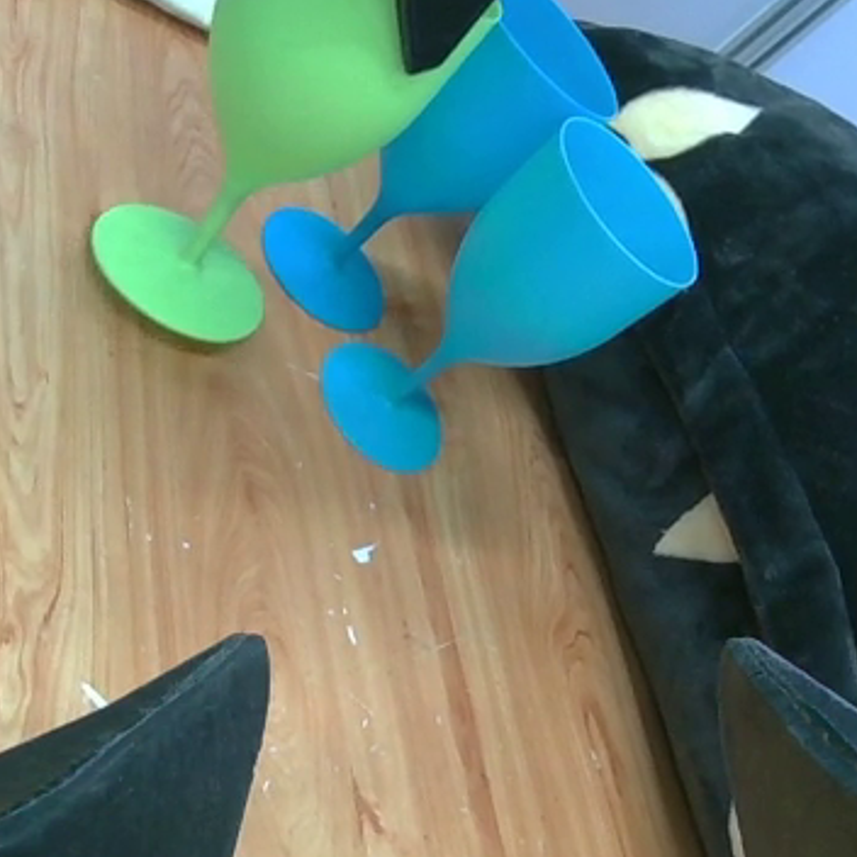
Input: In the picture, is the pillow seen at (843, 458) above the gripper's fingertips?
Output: Yep.
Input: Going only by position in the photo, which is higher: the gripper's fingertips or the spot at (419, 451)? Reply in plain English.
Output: In the photo, the spot at (419, 451) appears higher than the gripper's fingertips.
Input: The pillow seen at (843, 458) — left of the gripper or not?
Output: nope
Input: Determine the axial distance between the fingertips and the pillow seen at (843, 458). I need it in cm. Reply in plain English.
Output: The forward offset of the pillow seen at (843, 458) from the gripper's fingertips along the gripper's axis is 23.1 cm.
